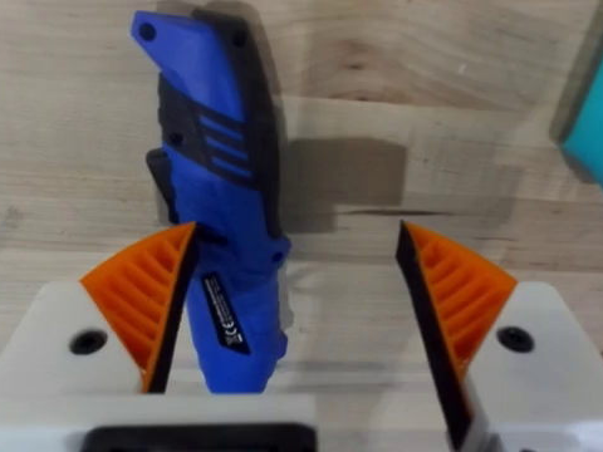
Where along the depth axis is point x=127, y=210, counting from the camera? -> 23.6 centimetres
Where along the depth axis is point x=444, y=39, counting from the camera? -> 20.7 centimetres
Where along the depth axis is point x=420, y=89, counting from the camera? -> 21.7 centimetres
Where along the depth axis is point x=363, y=230, counting from the camera? -> 25.5 centimetres
Where along the depth axis is point x=317, y=388, counting from the camera? -> 31.8 centimetres
Where along the depth axis is point x=290, y=269, counting from the camera? -> 26.4 centimetres
Compute the norm of the vector from point x=317, y=388 to point x=290, y=269. -> 10.4 centimetres
